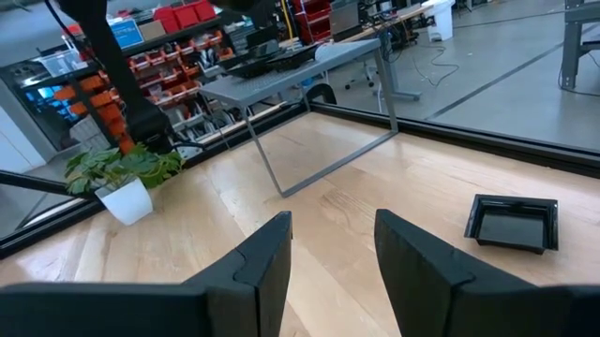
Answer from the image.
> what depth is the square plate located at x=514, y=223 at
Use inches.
10.4 inches.
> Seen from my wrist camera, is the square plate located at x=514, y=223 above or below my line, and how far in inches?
Down by 3.2 inches.
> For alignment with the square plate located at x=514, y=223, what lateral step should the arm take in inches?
Right by 7.0 inches.
